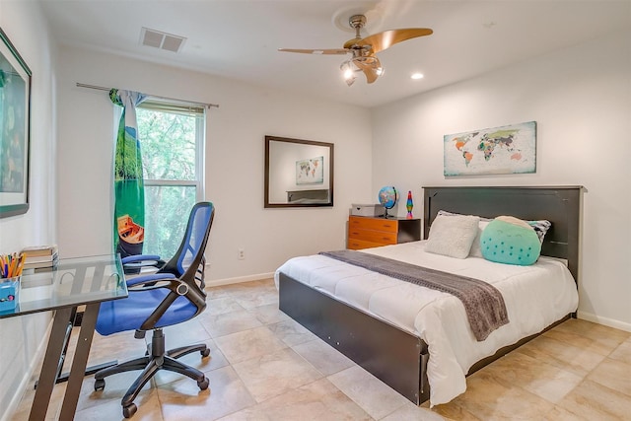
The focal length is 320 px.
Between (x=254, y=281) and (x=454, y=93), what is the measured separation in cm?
339

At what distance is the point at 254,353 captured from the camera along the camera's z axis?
2.27 metres

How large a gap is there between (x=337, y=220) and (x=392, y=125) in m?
1.62

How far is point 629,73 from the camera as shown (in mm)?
2607

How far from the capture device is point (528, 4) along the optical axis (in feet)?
7.40

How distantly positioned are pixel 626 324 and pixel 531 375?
1412 mm

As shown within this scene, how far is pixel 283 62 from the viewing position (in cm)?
328

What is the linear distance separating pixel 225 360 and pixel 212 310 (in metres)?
0.96

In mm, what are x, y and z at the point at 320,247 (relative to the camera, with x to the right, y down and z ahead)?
(80, 552, 4676)

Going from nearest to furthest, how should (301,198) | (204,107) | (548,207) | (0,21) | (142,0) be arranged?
(0,21), (142,0), (548,207), (204,107), (301,198)

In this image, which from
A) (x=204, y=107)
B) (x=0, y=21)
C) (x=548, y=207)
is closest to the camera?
(x=0, y=21)

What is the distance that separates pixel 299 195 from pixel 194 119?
1.63 m

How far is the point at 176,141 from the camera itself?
3.62m

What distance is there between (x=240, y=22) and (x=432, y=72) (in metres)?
2.13

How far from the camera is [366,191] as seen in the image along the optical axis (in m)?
5.07

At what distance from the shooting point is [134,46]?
2975 mm

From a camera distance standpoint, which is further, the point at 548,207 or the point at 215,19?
the point at 548,207

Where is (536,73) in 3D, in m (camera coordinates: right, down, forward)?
(2.19, -1.36, 3.14)

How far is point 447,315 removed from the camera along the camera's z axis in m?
1.77

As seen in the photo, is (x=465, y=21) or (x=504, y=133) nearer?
(x=465, y=21)

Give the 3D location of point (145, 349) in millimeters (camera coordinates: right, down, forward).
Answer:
(-1248, 1020, 2330)

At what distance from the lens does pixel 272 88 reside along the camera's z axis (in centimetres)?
409

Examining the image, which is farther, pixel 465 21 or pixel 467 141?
pixel 467 141
